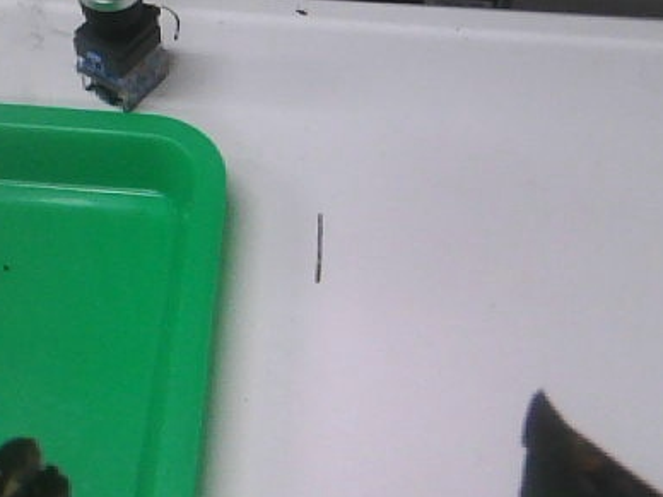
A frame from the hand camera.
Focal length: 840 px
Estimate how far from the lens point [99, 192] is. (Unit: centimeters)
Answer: 38.3 cm
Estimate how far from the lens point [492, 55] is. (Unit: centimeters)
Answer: 46.3 cm
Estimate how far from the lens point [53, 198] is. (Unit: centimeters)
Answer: 37.9 cm
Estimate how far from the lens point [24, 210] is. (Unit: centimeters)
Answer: 37.4 cm
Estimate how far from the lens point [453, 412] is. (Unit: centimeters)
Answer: 34.3 cm
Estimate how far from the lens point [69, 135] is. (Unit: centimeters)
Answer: 36.7 cm
